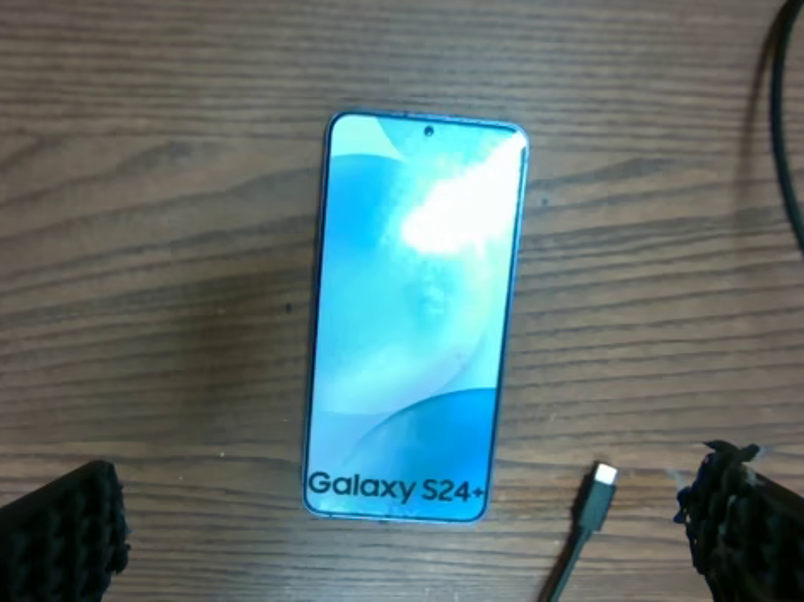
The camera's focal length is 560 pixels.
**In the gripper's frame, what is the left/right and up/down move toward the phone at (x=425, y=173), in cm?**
right: 1.3 / up: 2.3

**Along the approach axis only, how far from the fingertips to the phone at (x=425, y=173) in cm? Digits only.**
13.4

